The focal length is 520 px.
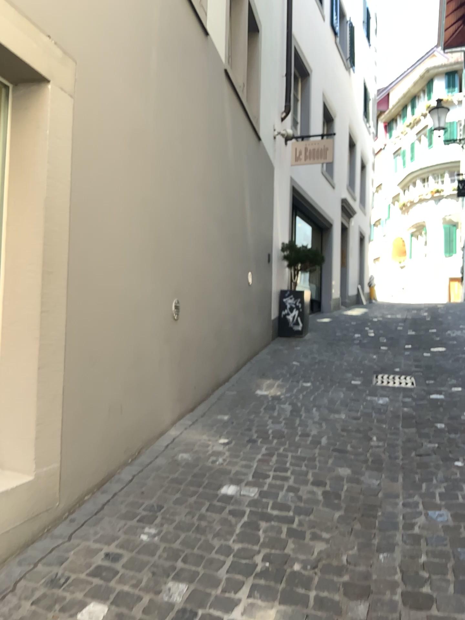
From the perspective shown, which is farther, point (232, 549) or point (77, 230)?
point (77, 230)

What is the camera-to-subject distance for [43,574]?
6.57 feet

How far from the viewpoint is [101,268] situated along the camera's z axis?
9.10 feet

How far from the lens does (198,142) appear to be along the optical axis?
4352 millimetres

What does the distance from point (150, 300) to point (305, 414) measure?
1.60 m

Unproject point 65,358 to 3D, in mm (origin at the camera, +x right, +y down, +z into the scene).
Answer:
(-791, 236, 2459)

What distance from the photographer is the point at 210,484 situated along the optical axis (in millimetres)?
2814

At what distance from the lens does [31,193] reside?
2.31 metres

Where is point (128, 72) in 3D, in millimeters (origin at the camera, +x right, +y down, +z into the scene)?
(-598, -1340, 2975)

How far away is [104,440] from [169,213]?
1.65 m

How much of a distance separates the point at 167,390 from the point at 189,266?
103cm

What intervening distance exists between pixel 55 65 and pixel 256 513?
2.26 meters

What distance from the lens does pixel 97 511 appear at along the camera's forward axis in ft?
8.16

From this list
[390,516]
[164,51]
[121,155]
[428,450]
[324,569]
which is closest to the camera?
[324,569]

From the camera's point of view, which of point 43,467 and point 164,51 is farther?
point 164,51

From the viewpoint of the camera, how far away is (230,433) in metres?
3.64

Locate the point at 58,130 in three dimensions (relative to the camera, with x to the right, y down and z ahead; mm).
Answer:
(-793, -802, 2365)

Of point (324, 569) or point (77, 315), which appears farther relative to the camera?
point (77, 315)

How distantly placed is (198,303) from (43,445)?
7.59 feet

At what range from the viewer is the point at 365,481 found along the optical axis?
2.86 m

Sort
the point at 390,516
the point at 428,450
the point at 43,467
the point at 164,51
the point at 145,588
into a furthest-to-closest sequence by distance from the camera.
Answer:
the point at 164,51, the point at 428,450, the point at 390,516, the point at 43,467, the point at 145,588

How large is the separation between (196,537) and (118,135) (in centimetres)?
210

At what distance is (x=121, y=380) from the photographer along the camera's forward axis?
2998 millimetres
